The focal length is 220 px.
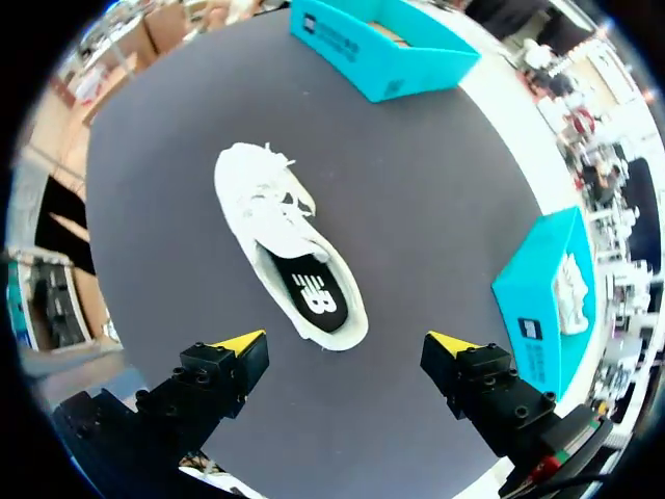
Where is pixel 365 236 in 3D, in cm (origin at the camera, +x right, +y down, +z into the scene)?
(2.6, -2.8, 31.2)

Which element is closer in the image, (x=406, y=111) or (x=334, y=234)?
(x=334, y=234)

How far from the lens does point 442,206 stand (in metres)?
0.345

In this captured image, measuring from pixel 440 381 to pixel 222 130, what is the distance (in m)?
0.422

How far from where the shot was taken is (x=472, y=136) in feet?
1.268

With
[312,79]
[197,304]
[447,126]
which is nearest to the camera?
[197,304]

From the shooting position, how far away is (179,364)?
23.7 cm

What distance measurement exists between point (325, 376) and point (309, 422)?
9.3 cm

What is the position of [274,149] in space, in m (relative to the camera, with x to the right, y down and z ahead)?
(-0.112, -0.165, 0.299)

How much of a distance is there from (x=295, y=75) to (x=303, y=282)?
39.9 centimetres

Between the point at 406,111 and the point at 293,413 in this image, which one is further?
the point at 406,111

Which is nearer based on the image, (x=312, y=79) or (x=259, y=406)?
(x=259, y=406)

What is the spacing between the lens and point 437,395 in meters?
0.312

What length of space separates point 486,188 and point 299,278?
15.92 inches

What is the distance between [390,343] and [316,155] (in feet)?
1.006

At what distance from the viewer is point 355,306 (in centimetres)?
23.0

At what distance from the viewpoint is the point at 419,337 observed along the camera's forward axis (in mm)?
314

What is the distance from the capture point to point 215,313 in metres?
0.261

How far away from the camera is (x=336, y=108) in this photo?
0.326 metres

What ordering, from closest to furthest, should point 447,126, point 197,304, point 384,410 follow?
1. point 197,304
2. point 384,410
3. point 447,126

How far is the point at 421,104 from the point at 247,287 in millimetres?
476

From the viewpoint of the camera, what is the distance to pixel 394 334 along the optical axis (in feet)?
1.008

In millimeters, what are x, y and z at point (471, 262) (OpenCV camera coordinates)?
(222, 12, 347)
